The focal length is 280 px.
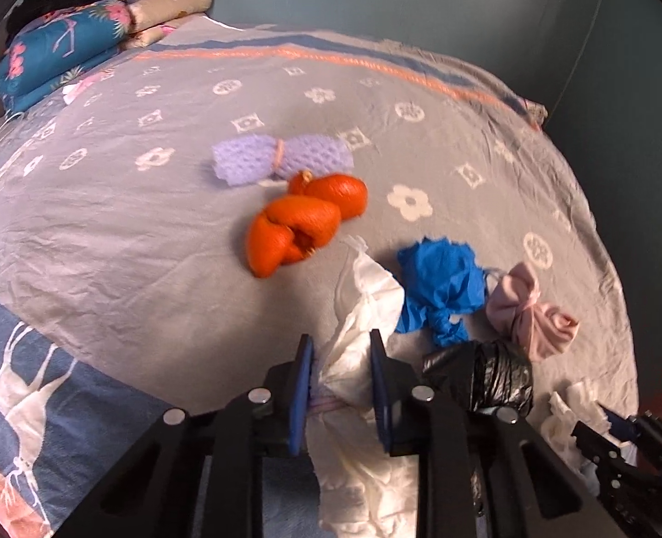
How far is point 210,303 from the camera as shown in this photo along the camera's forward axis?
0.174m

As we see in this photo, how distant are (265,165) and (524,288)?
0.760 ft

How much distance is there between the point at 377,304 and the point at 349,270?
0.071 feet

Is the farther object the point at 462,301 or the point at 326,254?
the point at 326,254

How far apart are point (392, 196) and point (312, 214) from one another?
0.365 ft

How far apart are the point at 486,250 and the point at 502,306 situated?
8.0cm

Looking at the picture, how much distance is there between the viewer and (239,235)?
0.692 feet

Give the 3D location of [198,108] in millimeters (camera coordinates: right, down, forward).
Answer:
(-189, -227, 321)

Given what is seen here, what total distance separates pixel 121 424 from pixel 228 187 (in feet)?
0.693

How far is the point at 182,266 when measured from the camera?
7.40 inches

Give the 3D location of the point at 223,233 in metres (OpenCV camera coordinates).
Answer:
(-0.085, -0.028, 0.210)

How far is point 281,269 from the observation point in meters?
0.198

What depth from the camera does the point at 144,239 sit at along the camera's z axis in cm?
19.6

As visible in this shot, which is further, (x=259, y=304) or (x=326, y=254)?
(x=326, y=254)

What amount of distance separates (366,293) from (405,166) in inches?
8.72

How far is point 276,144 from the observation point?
0.232 metres

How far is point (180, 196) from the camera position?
22.9 cm

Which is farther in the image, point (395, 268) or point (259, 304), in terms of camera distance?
point (395, 268)

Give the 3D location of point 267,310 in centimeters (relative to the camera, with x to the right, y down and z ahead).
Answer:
(-4.1, 2.7, 17.8)

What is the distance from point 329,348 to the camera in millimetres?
111

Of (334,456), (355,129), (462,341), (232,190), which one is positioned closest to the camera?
(334,456)

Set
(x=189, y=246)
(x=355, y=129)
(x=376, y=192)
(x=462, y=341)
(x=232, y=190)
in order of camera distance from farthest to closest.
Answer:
(x=355, y=129)
(x=376, y=192)
(x=232, y=190)
(x=189, y=246)
(x=462, y=341)

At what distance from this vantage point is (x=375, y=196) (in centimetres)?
25.7
